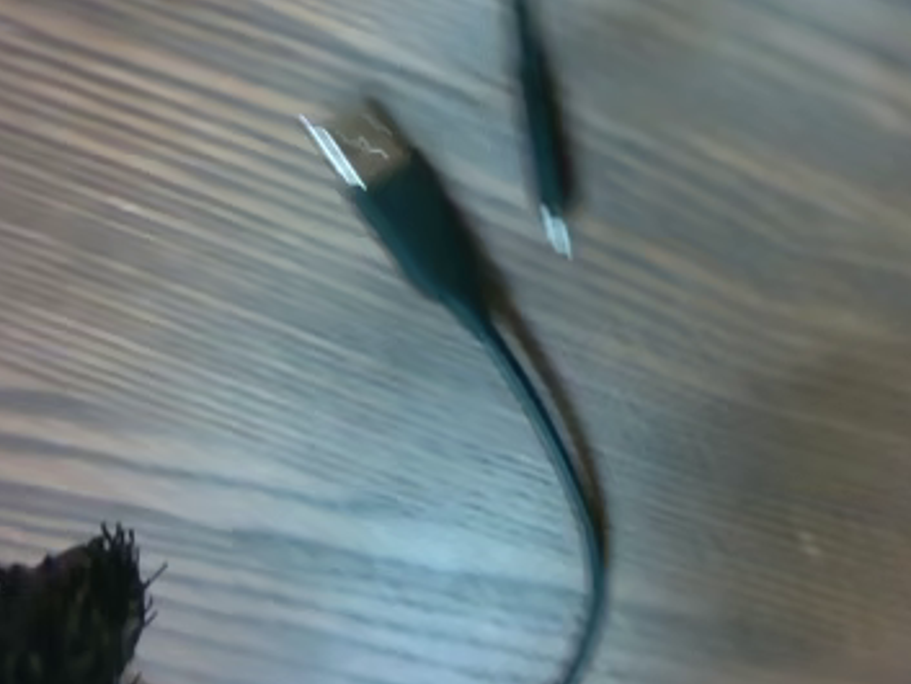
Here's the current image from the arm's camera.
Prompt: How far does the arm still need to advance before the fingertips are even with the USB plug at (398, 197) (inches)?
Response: 3.1

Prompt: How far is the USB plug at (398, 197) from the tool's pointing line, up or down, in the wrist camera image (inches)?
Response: up 0.8

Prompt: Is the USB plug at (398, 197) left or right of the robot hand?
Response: left

